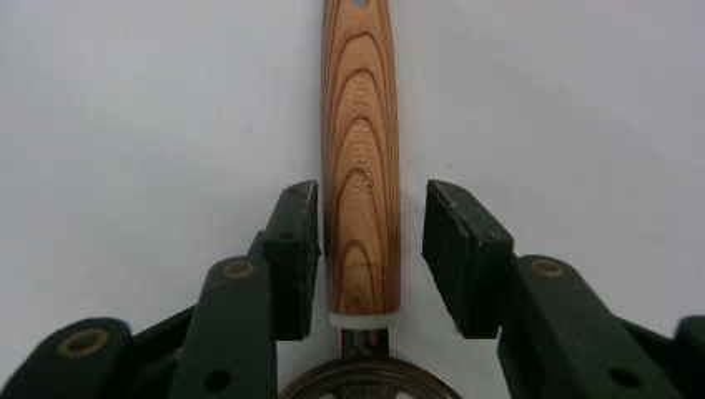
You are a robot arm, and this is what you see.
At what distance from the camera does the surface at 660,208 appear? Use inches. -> 4.8 inches.
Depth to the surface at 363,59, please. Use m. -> 0.105 meters.
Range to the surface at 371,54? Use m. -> 0.105 meters.
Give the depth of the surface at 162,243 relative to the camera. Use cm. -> 11.8 centimeters.
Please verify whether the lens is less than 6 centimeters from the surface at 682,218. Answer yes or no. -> No.
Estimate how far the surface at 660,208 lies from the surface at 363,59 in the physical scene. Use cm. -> 11.2 centimeters.
